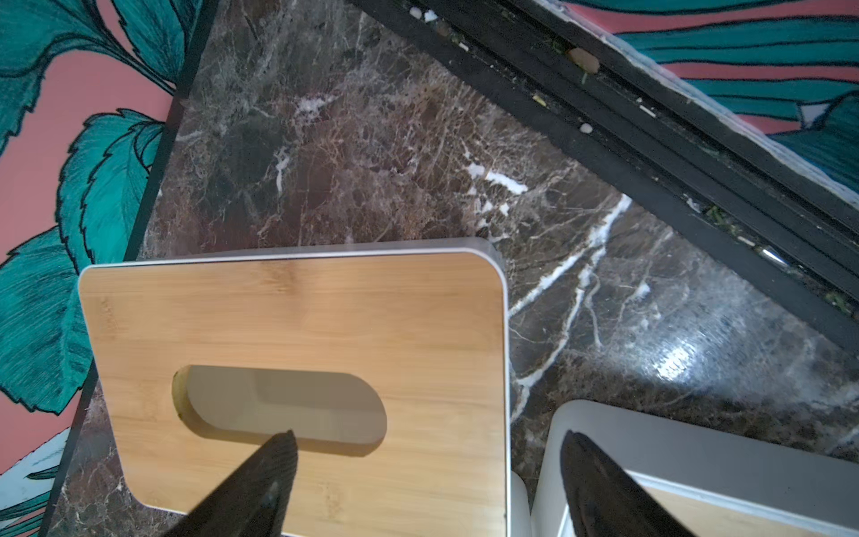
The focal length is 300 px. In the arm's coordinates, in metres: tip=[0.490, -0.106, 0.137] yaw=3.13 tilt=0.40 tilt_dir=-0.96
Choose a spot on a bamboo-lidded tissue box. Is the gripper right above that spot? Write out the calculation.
Bamboo-lidded tissue box: at (347, 345)
Going straight down, the gripper lands at: (442, 405)
Offset right in the picture ≈ -0.040 m
Offset up in the picture ≈ 0.020 m
Picture right, in the arm's axes = (cos(yaw), sin(yaw)) = (cos(3.13), sin(3.13)) = (-1.000, 0.012)
Picture up, in the arm's axes = (-sin(yaw), cos(yaw)) = (-0.012, -1.000)
Move = offset right × picture right + offset up × picture up = -0.040 × (-1.000, 0.012) + 0.020 × (-0.012, -1.000) = (0.040, -0.020) m
Target = tip + move = (0.490, -0.106) + (0.040, -0.020) = (0.530, -0.126) m
Distance to move = √(0.040² + (-0.020)²) = 0.045 m
Lined up (within 0.02 m)? 0.045 ≥ 0.02, so no
